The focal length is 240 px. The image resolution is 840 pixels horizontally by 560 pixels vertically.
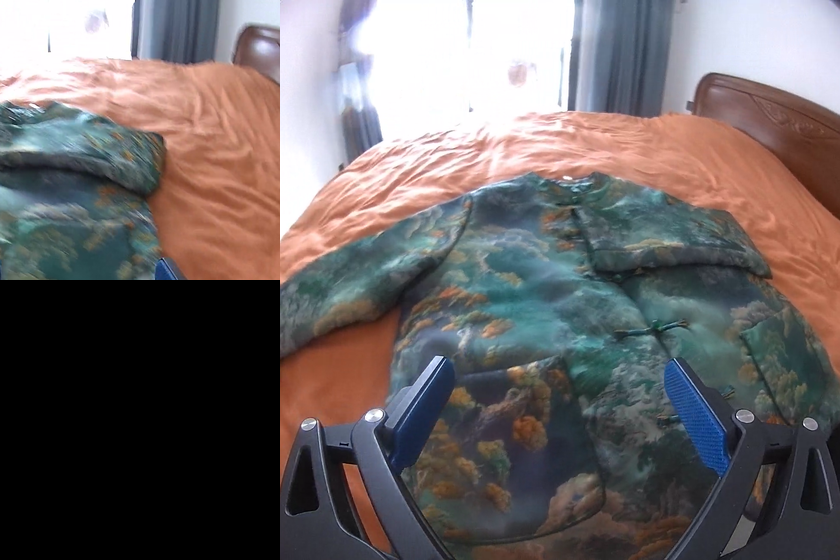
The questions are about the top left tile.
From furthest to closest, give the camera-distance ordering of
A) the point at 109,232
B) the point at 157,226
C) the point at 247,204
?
the point at 247,204 > the point at 157,226 > the point at 109,232

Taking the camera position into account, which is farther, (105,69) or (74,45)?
(74,45)

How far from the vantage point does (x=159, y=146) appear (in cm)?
47.1

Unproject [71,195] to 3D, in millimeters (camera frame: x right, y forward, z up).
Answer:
(-91, 299, -74)

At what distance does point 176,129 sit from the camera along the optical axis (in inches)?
24.54

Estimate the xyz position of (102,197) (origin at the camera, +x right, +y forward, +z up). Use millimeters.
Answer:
(-50, 312, -79)

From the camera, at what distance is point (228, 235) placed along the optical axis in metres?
0.313

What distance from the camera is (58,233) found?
230 mm

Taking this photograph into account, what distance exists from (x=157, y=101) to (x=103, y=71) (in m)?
0.449

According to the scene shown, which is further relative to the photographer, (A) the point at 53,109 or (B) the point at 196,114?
(B) the point at 196,114

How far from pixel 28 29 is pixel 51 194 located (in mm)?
2816

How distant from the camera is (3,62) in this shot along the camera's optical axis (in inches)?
50.38

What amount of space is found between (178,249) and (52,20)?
9.396 ft

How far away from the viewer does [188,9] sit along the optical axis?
220.0 centimetres

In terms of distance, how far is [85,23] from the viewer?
2.655 metres

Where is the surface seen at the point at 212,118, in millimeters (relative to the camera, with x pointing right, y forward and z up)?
(246, 776, 81)

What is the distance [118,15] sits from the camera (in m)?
2.656

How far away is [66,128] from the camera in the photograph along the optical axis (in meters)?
0.466

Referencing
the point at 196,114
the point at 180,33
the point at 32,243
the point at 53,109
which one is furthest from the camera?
the point at 180,33

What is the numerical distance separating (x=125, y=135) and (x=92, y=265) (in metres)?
0.283

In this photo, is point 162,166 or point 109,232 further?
point 162,166

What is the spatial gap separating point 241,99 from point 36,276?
0.995 m

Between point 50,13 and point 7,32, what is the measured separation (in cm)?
58.2
